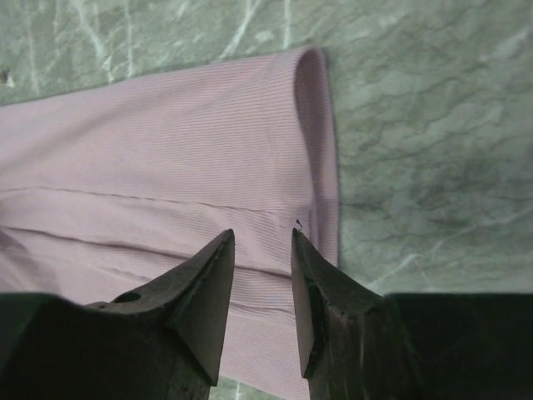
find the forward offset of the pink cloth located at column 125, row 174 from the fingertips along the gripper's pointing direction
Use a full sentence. The remaining forward travel before the fingers are even with the pink cloth located at column 125, row 174 is 6.4cm.
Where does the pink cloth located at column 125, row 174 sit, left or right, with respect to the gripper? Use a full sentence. To center on the pink cloth located at column 125, row 174, the arm must translate left.
